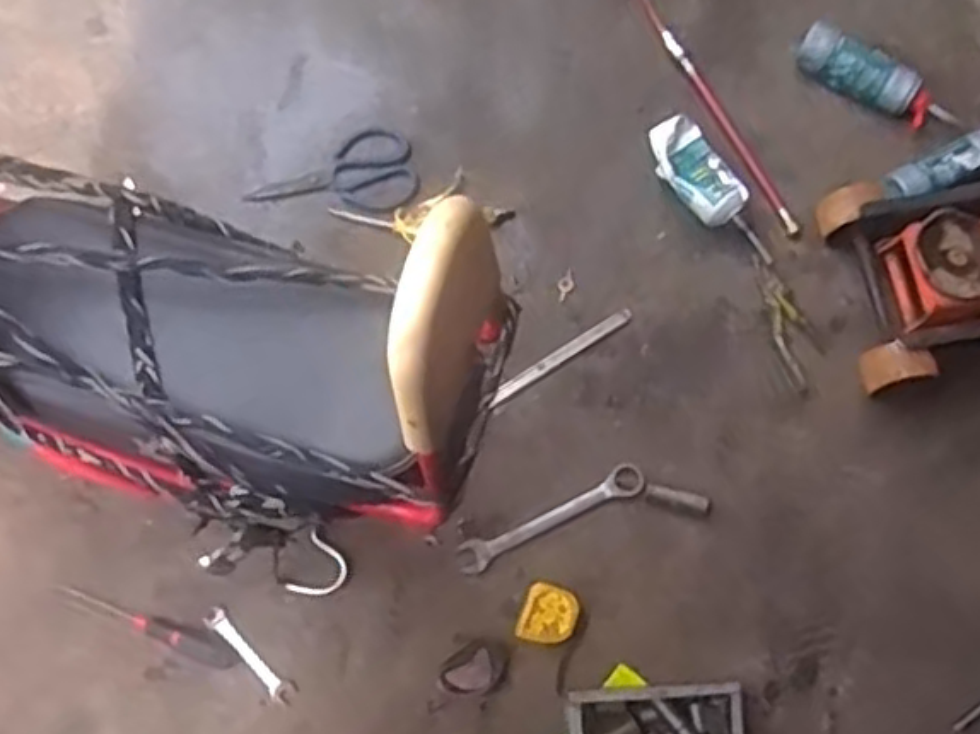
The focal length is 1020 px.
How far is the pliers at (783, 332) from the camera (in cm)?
132.0
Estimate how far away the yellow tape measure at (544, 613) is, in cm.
123.3
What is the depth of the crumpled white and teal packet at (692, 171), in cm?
133.8
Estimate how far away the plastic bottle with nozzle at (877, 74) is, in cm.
139.3
